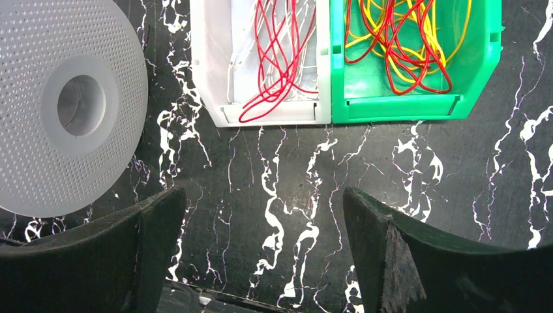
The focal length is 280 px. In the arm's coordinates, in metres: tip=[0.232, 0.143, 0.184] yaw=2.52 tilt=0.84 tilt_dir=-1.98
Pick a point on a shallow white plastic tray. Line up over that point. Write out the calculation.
Shallow white plastic tray: at (220, 16)
Going straight down, the gripper lands at: (303, 166)
Error right in the picture ~ -0.076 m
Error up in the picture ~ 0.153 m
Picture right, in the arm's axes = (cos(yaw), sin(yaw)) = (cos(2.52), sin(2.52)) = (-0.813, 0.582)
Picture up, in the arm's axes = (-sin(yaw), cos(yaw)) = (-0.582, -0.813)
Move = error right * picture right + error up * picture up = -0.076 * (-0.813, 0.582) + 0.153 * (-0.582, -0.813) = (-0.027, -0.169) m
Goal = tip + move = (0.232, 0.143) + (-0.027, -0.169) = (0.205, -0.026) m
Distance to move = sqrt((-0.027)**2 + (-0.169)**2) = 0.171 m
Already lined up (within 0.02 m)? 0.171 >= 0.02, so no
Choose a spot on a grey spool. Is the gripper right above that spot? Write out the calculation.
Grey spool: at (74, 79)
Going straight down, the gripper lands at: (303, 166)
Error right in the picture ~ -0.204 m
Error up in the picture ~ 0.087 m
Picture right, in the arm's axes = (cos(yaw), sin(yaw)) = (cos(2.52), sin(2.52)) = (-0.813, 0.582)
Picture up, in the arm's axes = (-sin(yaw), cos(yaw)) = (-0.582, -0.813)
Move = error right * picture right + error up * picture up = -0.204 * (-0.813, 0.582) + 0.087 * (-0.582, -0.813) = (0.115, -0.189) m
Goal = tip + move = (0.232, 0.143) + (0.115, -0.189) = (0.347, -0.046) m
Distance to move = sqrt(0.115**2 + (-0.189)**2) = 0.221 m
Lined up (within 0.02 m)? 0.221 >= 0.02, so no
